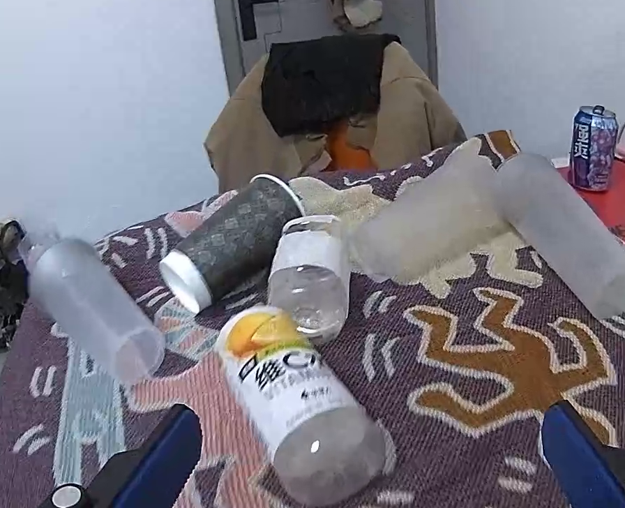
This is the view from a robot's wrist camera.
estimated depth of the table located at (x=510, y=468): 221 mm.
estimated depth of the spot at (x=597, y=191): 501 mm.
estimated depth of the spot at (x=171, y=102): 1565 mm.
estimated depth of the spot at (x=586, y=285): 299 mm.
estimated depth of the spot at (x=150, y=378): 338 mm.
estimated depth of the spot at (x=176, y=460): 96 mm.
